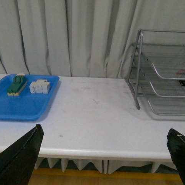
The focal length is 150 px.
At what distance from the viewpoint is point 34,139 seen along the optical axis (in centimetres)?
8.7

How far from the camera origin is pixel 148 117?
0.54 meters

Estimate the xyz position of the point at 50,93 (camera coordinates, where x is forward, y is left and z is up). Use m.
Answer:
(0.615, 0.170, -0.005)

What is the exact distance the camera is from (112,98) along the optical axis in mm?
633

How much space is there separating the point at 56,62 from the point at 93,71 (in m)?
0.19

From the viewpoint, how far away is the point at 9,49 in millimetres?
717

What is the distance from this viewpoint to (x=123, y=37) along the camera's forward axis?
661 mm

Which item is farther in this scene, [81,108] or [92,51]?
[92,51]

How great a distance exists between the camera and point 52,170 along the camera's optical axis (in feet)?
3.29

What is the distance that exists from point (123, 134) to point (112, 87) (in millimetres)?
297

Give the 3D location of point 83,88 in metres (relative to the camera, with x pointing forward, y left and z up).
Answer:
(0.703, 0.042, 0.018)

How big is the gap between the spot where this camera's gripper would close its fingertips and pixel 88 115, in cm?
43.6

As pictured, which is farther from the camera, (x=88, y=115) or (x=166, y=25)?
(x=166, y=25)

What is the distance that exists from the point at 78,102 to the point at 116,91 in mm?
185

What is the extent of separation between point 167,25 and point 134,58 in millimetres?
182

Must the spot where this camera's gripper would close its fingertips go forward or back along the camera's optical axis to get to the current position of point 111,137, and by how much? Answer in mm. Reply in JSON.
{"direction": "forward", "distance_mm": 350}

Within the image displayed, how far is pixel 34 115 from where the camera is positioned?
48.7 cm

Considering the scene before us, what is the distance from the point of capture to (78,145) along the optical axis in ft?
1.38

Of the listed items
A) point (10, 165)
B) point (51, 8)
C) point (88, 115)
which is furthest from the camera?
point (51, 8)

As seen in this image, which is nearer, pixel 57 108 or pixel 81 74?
pixel 57 108

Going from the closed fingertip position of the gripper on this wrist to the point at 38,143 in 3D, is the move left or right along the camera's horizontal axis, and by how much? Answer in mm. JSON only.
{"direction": "left", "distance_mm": 40}

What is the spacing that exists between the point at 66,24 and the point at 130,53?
30.9 centimetres

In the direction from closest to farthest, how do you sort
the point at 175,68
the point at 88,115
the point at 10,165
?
the point at 10,165 → the point at 88,115 → the point at 175,68

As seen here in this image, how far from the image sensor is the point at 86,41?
0.70 meters

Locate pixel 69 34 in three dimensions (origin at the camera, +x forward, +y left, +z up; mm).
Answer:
(690, 105, 262)

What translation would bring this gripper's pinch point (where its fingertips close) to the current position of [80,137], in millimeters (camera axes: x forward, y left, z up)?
(344, 42, -109)

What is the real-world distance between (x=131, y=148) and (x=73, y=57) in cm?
49.0
